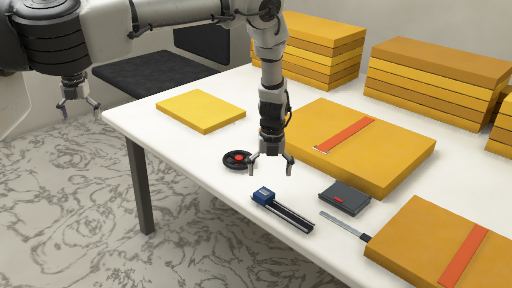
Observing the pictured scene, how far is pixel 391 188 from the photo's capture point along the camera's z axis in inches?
50.23

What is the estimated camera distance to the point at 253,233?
2.12 meters

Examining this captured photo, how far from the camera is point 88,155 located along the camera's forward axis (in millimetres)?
2707

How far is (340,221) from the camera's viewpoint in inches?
45.27

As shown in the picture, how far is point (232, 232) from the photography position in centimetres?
211.6

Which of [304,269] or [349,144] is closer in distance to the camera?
[349,144]

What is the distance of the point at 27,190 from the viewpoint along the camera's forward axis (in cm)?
236.3

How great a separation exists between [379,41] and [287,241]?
2102mm

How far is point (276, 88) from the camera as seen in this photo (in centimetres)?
95.1

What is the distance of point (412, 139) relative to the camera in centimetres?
147.9

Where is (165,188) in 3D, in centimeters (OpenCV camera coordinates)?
(-55.8, 27.4, 242.3)

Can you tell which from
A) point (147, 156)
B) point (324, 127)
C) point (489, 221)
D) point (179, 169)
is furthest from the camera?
point (147, 156)

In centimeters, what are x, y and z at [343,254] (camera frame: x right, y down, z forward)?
(23.3, 29.5, 104.8)

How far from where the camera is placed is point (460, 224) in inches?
43.52

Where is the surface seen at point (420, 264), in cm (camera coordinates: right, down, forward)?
(40.8, 29.9, 97.5)

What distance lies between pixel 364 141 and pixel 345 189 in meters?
0.28

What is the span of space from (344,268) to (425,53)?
116.8 cm

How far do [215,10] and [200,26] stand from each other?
7.441 ft

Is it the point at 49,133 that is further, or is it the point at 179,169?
the point at 49,133

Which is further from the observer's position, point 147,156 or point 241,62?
point 241,62

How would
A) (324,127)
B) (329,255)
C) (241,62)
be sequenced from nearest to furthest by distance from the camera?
(329,255) → (324,127) → (241,62)

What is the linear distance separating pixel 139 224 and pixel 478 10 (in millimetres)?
2275

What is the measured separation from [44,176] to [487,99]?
247.1 cm
